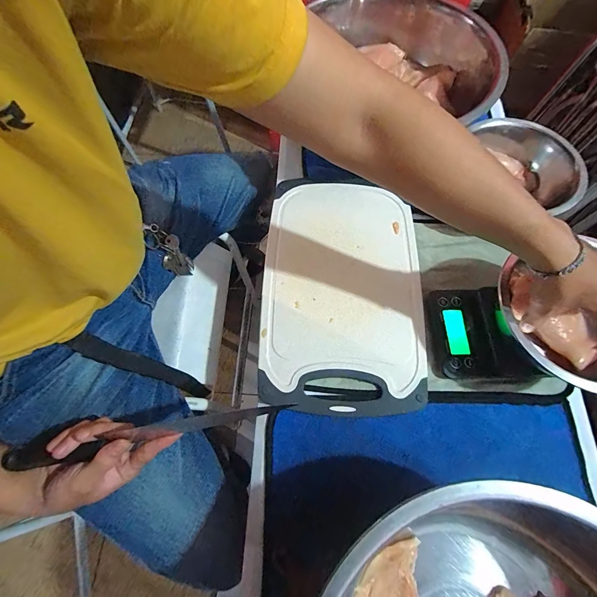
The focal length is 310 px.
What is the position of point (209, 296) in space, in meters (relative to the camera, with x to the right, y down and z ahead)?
(-0.165, -0.004, 0.582)

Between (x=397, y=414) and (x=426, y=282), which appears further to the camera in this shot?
(x=426, y=282)

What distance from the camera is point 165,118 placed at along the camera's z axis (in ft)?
4.423

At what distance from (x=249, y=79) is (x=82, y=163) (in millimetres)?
135

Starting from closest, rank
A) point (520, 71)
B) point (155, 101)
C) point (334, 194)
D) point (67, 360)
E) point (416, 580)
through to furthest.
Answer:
point (416, 580) → point (67, 360) → point (334, 194) → point (520, 71) → point (155, 101)

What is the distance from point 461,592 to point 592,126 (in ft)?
2.973

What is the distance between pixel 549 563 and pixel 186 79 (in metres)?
0.535

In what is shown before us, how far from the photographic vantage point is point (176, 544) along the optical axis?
0.370 metres

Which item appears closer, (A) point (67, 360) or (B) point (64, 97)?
(B) point (64, 97)

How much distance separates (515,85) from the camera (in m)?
0.921

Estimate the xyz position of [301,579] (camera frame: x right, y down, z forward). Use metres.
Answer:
(0.003, 0.302, 0.337)

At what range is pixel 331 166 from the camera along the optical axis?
0.553m

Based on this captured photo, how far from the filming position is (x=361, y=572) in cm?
34.2

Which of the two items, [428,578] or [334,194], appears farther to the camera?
[334,194]

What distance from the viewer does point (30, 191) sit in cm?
21.5

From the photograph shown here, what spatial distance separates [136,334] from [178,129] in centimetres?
123.0

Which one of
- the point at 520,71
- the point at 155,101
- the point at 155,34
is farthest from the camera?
the point at 155,101

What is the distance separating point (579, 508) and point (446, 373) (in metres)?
0.182

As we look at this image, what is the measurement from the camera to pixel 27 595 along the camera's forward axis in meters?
0.732

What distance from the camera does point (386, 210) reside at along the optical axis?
52.5 cm

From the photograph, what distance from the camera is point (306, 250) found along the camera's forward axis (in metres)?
0.496

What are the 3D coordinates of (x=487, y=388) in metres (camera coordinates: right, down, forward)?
(0.254, 0.120, 0.420)

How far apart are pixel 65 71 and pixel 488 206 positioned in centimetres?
31.8
